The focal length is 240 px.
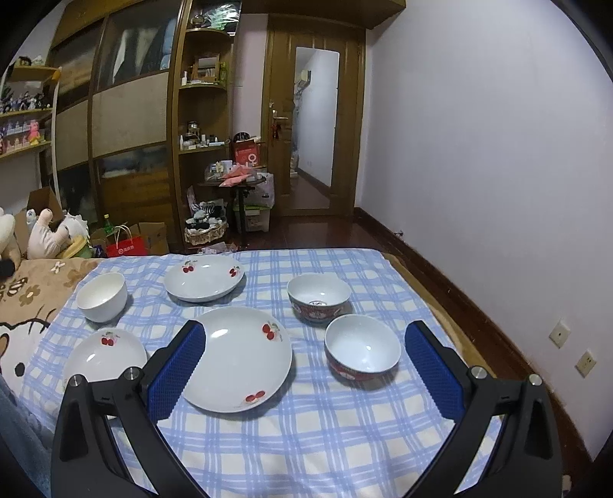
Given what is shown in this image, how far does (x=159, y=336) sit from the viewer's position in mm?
340

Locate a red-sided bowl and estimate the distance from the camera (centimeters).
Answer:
(362, 351), 34.2 centimeters

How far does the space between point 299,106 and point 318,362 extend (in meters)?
2.150

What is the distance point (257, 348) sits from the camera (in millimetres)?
339

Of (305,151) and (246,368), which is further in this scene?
(305,151)

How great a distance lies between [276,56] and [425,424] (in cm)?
235.2

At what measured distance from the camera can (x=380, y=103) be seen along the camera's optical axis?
1.676m

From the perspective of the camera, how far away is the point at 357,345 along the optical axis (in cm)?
34.7

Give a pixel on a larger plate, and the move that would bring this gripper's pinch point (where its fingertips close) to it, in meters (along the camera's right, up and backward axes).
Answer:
(238, 358), offset (-0.104, -0.122, -0.192)

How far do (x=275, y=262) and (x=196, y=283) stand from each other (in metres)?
0.199

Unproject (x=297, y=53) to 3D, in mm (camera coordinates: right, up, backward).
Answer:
(-80, 1822, -1577)

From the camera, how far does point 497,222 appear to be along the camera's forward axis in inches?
32.30

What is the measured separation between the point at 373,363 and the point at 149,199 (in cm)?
166.1

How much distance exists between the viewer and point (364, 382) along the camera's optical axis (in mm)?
294

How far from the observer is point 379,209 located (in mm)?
1956

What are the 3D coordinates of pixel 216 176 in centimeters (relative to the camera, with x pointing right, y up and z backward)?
(-57.0, 49.0, -137.1)

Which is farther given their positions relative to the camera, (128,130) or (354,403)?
(128,130)

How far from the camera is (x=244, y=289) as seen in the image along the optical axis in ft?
1.599
